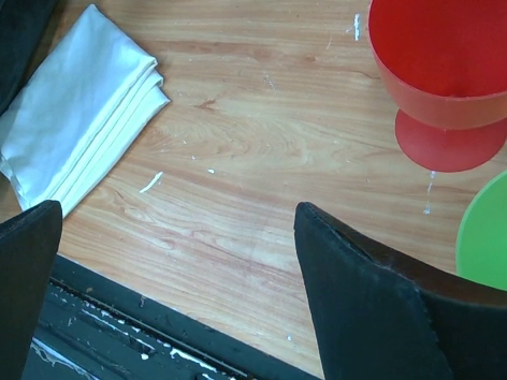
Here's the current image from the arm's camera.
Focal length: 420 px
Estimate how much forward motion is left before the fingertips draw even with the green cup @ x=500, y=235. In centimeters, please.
1.7 cm

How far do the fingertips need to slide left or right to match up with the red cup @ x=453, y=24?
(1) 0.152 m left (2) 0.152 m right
2

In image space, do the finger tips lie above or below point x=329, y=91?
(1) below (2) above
1

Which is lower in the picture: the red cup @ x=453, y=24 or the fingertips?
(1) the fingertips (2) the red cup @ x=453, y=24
1

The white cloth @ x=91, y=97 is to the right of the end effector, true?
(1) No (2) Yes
1

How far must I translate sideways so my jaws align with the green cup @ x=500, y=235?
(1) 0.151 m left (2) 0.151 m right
2

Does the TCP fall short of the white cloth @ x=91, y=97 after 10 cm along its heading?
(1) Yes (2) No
1

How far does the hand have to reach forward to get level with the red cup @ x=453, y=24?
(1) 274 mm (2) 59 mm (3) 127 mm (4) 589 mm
3

